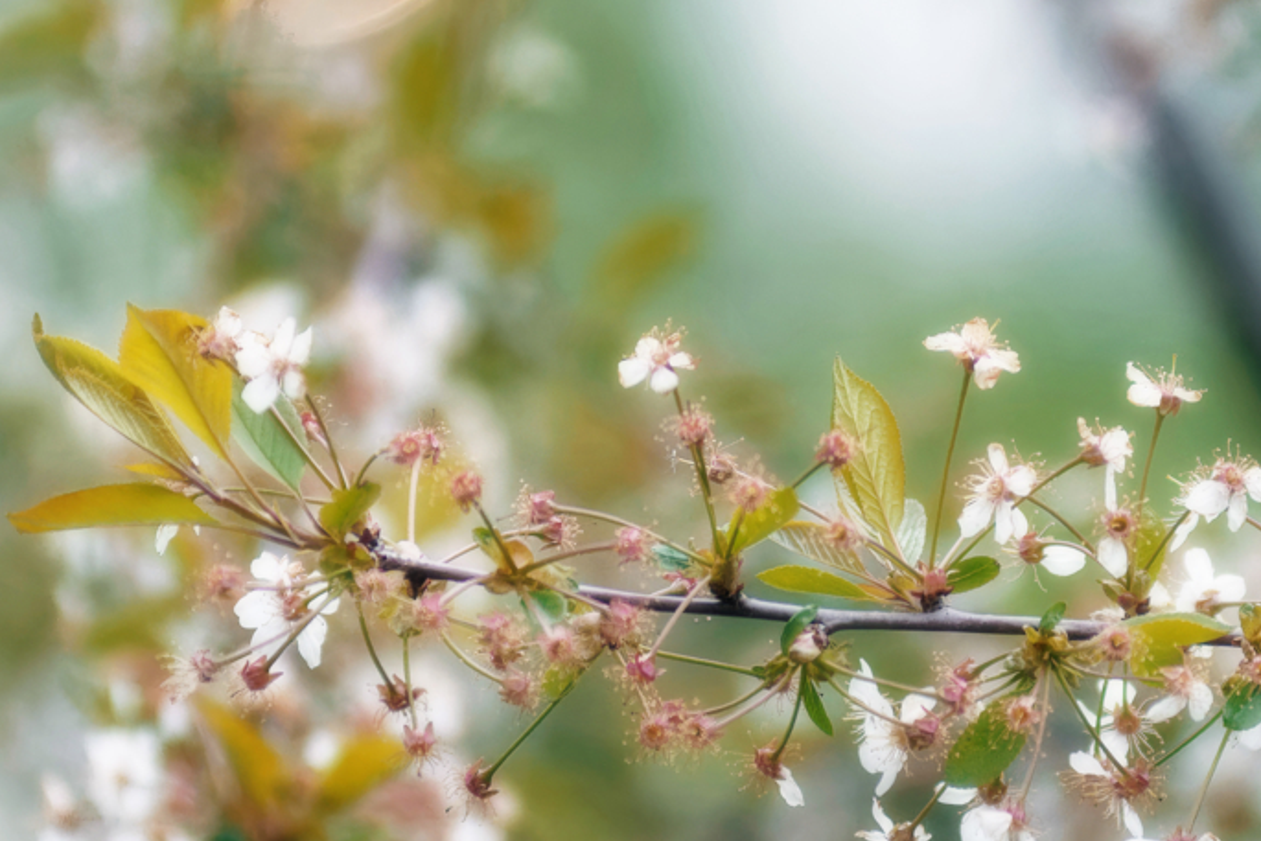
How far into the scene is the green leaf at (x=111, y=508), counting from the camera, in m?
Approx. 0.357 meters.
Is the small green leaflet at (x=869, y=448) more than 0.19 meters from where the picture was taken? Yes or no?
Yes.
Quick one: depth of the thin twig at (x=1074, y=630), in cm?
Approx. 34.5 centimeters.
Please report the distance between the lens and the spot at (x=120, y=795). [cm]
Approx. 44.9 centimeters.
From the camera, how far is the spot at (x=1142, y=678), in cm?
Approx. 32.8 centimeters.
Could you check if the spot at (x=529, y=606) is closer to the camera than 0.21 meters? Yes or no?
No.
